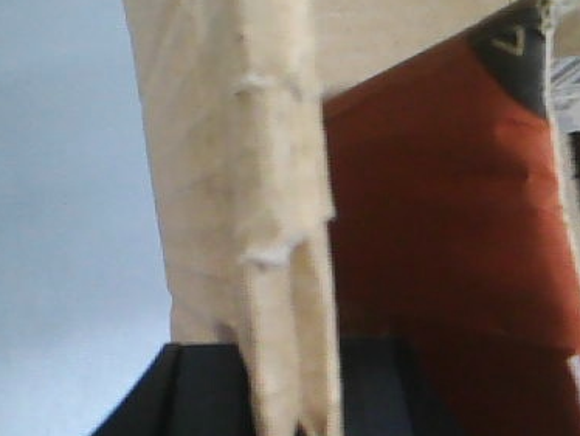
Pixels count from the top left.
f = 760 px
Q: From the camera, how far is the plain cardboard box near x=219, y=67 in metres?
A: 0.095
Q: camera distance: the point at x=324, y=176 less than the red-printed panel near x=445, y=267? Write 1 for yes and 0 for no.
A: 1
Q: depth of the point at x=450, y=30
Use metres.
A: 0.287
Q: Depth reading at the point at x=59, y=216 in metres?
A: 1.371
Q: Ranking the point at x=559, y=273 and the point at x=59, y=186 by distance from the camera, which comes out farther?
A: point at x=59, y=186
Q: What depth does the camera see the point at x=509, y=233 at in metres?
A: 0.154
